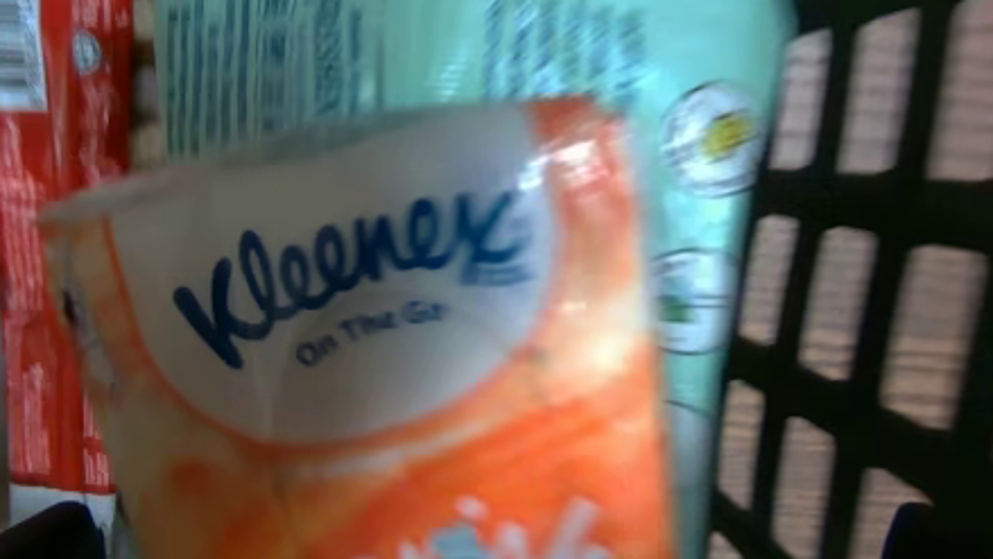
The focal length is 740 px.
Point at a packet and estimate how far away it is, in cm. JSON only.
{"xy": [358, 313], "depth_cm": 6.5}
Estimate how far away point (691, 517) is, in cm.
17.1
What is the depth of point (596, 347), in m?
0.068
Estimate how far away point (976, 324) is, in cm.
10.1
